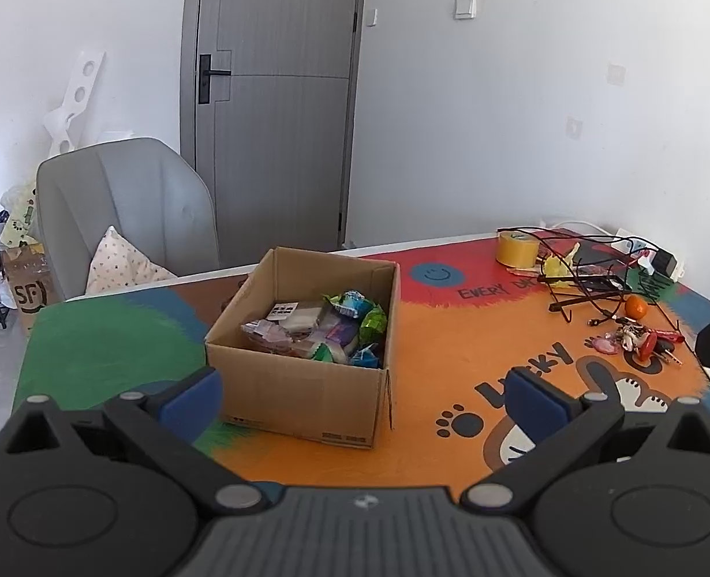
Please identify which of the counter at (429, 345) and the box at (307, 391) is nearest the camera.
A) the box
B) the counter
-> A)
What depth does the camera see point (455, 23) at?
A) 24.1 inches
B) 109.6 inches
C) 51.4 inches
D) 233.7 inches
-> C)
Does point (618, 205) sit beyond the 80 inches mark from the camera?
A) No
B) Yes
-> A)
Give the depth of point (535, 52) relative to the camera.
A) 40.9 inches
B) 26.1 inches
C) 63.9 inches
-> A)
which one is more distant point (609, 304) or point (10, 203)
A) point (609, 304)
B) point (10, 203)
-> B)
i need the depth for point (695, 241)
A) 29.2 inches
B) 20.1 inches
C) 9.5 inches
D) 13.8 inches
-> A)
